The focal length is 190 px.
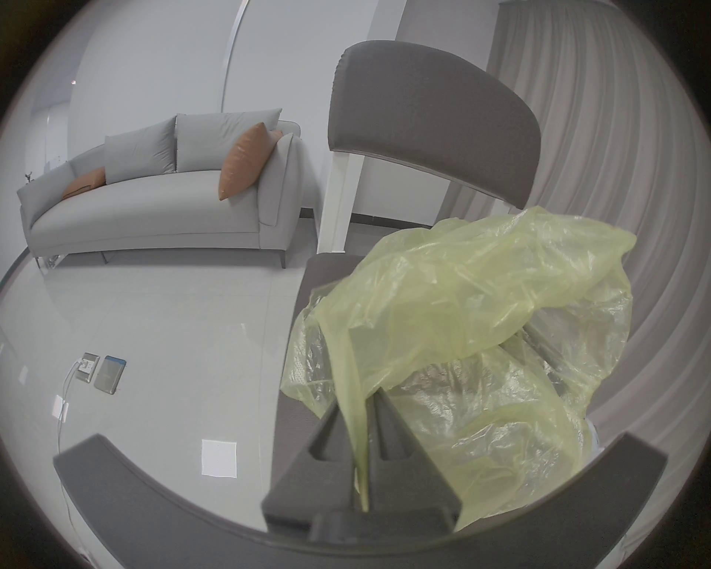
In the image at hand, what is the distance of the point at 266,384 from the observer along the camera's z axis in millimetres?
512

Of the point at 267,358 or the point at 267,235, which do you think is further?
the point at 267,235

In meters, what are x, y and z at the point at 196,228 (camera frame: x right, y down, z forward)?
(-0.698, -0.251, 0.670)

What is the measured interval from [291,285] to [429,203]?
1.537 metres

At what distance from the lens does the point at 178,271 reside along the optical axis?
767 millimetres

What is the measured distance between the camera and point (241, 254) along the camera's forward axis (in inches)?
38.92

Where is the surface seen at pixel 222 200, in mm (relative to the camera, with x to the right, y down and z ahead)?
(-525, -334, 624)

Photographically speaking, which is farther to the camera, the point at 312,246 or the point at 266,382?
the point at 312,246

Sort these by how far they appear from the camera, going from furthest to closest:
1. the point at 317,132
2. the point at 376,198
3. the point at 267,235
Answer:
1. the point at 376,198
2. the point at 317,132
3. the point at 267,235

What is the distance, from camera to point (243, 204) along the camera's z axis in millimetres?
663

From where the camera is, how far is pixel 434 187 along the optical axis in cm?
161.1

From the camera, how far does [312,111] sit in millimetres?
1010

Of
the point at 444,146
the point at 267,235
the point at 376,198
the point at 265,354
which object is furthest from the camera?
the point at 376,198

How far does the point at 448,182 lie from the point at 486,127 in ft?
5.595

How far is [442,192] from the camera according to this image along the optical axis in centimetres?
165.3

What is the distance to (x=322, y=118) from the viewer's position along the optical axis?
103.6 centimetres

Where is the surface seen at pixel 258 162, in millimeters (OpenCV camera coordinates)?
(-342, -436, 563)

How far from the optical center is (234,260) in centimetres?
94.0

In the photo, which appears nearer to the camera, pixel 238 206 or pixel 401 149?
pixel 401 149

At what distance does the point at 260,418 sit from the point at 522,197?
2.648ft

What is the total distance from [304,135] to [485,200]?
1.461m

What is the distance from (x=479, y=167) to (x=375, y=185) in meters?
1.447

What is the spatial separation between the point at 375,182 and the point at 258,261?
115.7cm
